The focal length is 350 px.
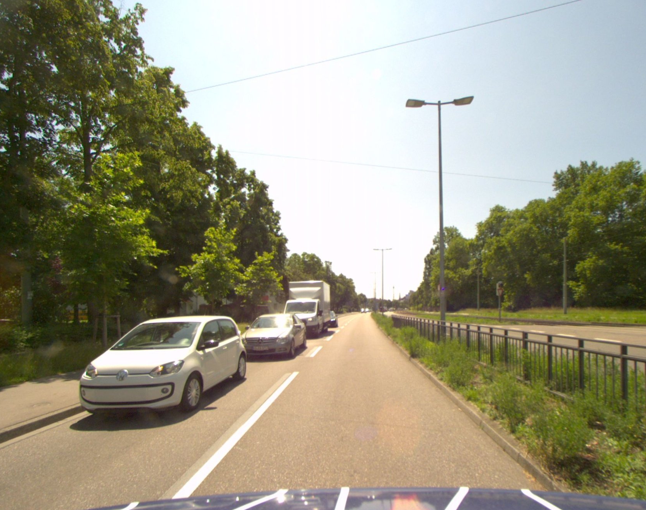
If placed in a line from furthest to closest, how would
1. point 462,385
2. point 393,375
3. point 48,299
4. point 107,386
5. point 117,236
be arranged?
1. point 48,299
2. point 117,236
3. point 393,375
4. point 462,385
5. point 107,386

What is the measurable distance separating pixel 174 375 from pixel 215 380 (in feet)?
4.02

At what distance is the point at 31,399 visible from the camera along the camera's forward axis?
6.48 metres

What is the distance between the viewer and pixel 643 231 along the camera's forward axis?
5723 cm

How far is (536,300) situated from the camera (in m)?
57.5

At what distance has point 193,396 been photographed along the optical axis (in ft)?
17.7

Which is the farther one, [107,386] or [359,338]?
[359,338]

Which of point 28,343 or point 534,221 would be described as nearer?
point 28,343

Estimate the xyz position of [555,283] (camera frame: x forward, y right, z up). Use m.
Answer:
(56.01, 38.74, -4.66)

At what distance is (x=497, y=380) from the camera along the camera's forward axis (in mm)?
5918

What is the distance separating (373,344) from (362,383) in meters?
8.22

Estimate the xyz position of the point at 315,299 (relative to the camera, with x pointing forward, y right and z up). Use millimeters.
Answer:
(20957, -434, -2745)

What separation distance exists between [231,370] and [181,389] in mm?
2047

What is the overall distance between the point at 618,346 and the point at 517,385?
1133cm

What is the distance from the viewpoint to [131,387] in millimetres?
4870

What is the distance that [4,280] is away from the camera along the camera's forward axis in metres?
12.5

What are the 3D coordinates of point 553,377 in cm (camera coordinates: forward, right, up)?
(499, 358, -187)

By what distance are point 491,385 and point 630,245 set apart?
201 ft

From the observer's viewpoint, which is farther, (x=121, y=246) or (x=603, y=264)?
(x=603, y=264)

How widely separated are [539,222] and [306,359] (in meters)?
65.8

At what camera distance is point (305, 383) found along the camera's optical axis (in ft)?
24.7

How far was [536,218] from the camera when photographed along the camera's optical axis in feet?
208

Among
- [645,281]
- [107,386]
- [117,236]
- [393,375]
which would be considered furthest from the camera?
[645,281]
